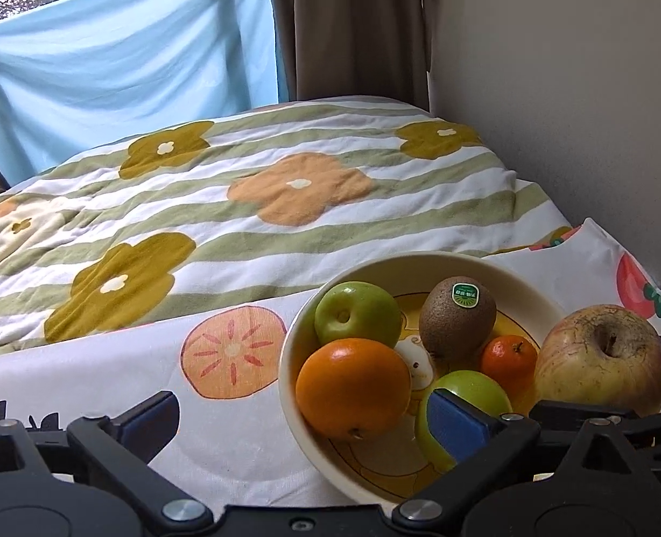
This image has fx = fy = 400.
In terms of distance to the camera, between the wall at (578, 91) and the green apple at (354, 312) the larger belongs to the wall.
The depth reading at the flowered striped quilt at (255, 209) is 74.8 cm.
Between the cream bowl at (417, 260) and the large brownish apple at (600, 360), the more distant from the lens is the cream bowl.
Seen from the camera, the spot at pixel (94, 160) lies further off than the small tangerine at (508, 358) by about 78.9 cm.
